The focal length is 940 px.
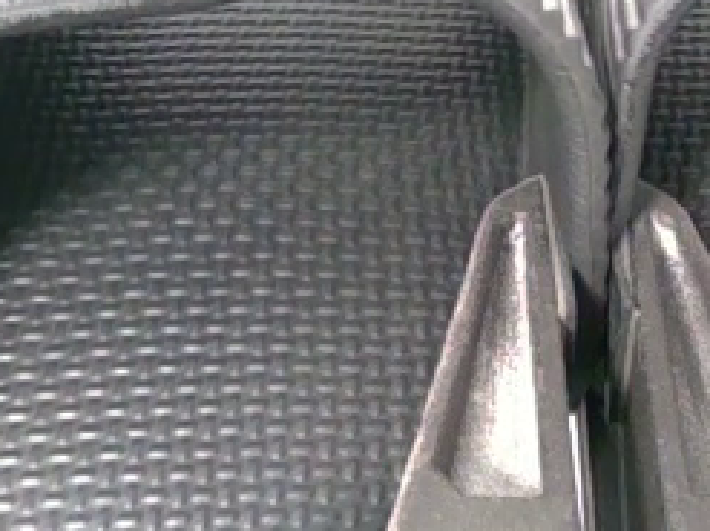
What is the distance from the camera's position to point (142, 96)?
0.156m

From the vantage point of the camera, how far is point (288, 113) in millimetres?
153

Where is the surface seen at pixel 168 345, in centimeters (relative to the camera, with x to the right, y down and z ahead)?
(-2.5, 1.1, 13.8)

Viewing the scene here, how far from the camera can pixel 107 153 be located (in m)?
0.154

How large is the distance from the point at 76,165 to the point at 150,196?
0.043 ft

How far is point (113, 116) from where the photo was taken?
15.6 cm

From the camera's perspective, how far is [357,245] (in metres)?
0.145

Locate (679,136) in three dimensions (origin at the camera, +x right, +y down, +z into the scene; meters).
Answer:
(0.052, -0.021, 0.145)

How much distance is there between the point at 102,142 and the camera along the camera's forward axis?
0.155 m

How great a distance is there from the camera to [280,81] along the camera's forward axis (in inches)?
6.05

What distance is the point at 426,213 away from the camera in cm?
14.5

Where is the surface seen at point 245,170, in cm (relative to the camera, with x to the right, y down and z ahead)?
(-1.6, -1.5, 15.1)

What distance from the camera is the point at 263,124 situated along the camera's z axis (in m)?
0.153
